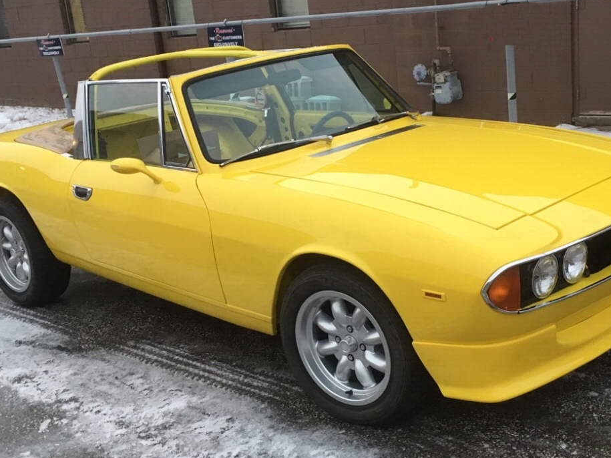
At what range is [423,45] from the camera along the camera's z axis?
9.86 m

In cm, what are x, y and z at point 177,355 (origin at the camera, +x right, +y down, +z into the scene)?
(-70, 69, 447)

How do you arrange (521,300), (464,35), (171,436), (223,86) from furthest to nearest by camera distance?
(464,35), (223,86), (171,436), (521,300)

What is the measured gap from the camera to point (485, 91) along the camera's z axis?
953 centimetres

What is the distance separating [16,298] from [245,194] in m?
2.48

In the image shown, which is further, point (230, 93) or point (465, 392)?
point (230, 93)

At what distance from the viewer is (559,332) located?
3.08 m

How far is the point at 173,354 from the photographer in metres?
4.48

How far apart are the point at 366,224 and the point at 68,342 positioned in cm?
240

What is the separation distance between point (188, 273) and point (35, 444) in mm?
1042

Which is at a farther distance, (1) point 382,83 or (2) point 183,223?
(1) point 382,83

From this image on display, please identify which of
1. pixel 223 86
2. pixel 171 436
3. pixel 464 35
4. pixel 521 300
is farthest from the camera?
pixel 464 35

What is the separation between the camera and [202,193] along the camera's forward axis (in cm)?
387

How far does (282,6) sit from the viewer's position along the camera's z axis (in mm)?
11550

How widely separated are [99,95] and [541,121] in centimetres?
589

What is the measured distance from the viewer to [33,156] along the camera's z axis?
5047 mm

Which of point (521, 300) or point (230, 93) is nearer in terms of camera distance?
point (521, 300)

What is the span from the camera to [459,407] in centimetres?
359

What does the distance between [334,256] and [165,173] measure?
123cm

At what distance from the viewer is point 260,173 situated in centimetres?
381

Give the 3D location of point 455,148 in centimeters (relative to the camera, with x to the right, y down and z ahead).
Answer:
(73, -39, 395)

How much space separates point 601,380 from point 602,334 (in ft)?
1.76

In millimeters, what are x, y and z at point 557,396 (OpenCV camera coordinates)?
(1105, 735, 3562)
